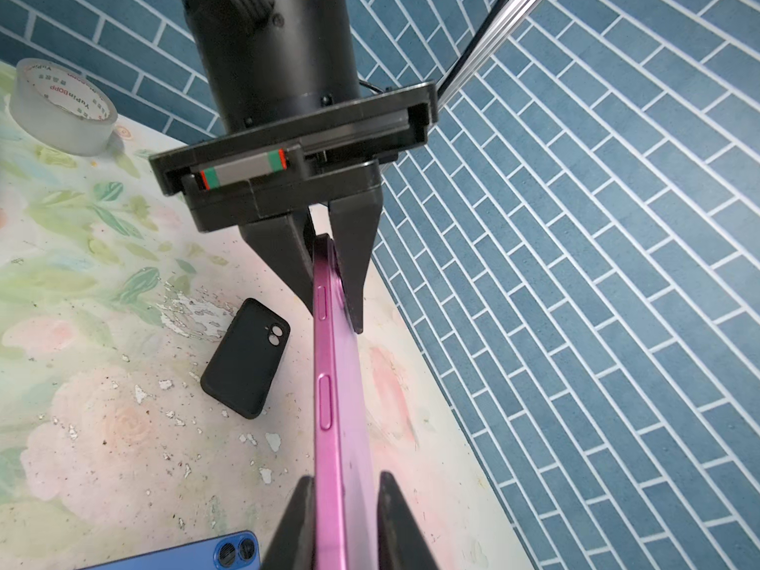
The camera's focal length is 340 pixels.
(1) If the photo were rotated 180 degrees, which side of the blue phone at x=222, y=559 would the pink phone at x=345, y=555 be on, right or left?
Solution: Left
(2) Numbering the items starting from the image's right edge, which gets number 1, the pink phone at x=345, y=555 or the blue phone at x=222, y=559?
Solution: The pink phone
(3) If this image were displayed mirrored, would the matte black case at x=242, y=368 show up on the right or left half?
Solution: Right
